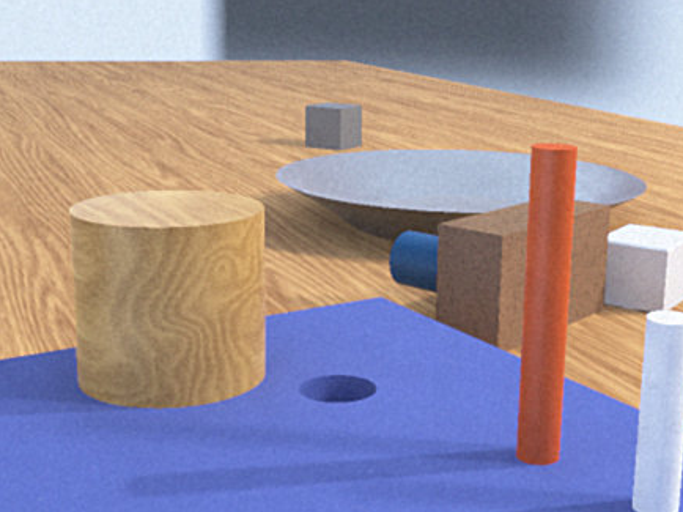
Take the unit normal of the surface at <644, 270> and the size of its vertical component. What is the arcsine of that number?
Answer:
approx. 0 degrees
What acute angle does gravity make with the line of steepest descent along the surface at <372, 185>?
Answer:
approx. 63 degrees
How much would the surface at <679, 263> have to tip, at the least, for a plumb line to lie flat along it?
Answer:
approx. 0 degrees
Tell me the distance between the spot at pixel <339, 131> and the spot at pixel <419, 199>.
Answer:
approx. 0.200 m
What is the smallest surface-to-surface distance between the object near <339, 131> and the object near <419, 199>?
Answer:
approx. 0.151 m
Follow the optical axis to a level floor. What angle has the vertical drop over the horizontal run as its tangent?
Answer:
approx. 14 degrees
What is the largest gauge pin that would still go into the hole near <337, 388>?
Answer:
approx. 0.019 m
